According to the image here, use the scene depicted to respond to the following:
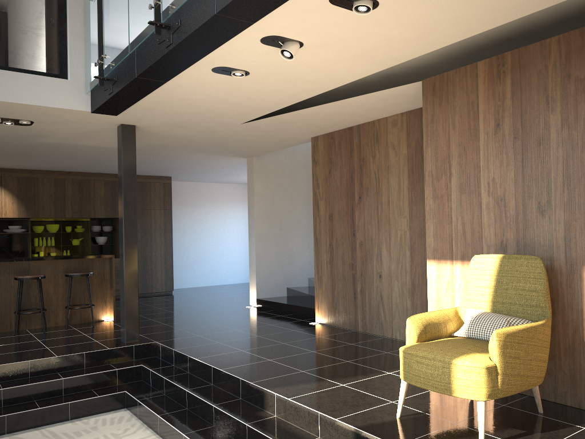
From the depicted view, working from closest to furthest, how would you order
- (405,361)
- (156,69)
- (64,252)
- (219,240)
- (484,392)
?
(484,392), (405,361), (156,69), (64,252), (219,240)

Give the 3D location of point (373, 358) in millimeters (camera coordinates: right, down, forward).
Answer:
(835, 1349, 5193)

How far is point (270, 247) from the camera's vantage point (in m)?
9.22

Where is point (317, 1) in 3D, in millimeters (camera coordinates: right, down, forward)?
(151, -1363, 3071)

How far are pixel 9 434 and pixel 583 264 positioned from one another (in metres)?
5.17

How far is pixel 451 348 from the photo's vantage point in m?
3.30

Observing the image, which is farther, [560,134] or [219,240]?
[219,240]

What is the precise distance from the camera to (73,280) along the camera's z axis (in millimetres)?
7721

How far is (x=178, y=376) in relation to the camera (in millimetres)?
5315

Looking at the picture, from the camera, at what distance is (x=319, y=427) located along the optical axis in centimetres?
364

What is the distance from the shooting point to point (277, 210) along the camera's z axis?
9.30m

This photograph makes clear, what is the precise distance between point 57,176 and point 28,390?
6151 millimetres

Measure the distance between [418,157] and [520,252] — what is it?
2115mm

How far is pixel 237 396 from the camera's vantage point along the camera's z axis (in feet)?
15.1

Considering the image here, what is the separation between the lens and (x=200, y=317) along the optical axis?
317 inches

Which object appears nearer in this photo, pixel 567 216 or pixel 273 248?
pixel 567 216

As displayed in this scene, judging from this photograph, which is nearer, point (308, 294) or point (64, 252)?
point (308, 294)

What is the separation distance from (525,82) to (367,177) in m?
2.74

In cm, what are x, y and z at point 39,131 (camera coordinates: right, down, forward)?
(-328, -123, 657)

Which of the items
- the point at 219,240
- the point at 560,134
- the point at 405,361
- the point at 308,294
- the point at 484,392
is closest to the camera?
the point at 484,392

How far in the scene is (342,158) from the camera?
6840 mm

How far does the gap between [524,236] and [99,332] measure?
18.2ft

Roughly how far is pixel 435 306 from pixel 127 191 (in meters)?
3.88
